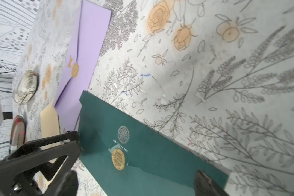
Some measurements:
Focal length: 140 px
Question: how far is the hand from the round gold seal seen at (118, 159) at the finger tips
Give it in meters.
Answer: Roughly 0.092 m.

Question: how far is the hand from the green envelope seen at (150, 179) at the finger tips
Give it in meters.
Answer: Roughly 0.063 m.

